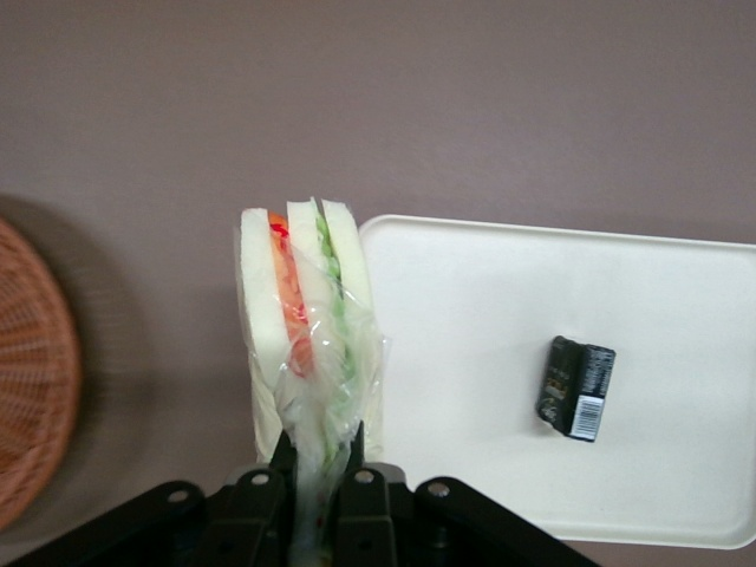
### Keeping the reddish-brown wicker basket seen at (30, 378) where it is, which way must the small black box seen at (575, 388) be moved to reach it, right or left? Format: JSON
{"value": "left"}

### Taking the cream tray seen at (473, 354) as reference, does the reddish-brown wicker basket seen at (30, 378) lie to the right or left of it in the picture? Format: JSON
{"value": "left"}

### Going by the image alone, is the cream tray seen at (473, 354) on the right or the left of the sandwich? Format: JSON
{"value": "right"}

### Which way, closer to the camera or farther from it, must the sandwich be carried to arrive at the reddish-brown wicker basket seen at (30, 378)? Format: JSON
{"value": "farther"}

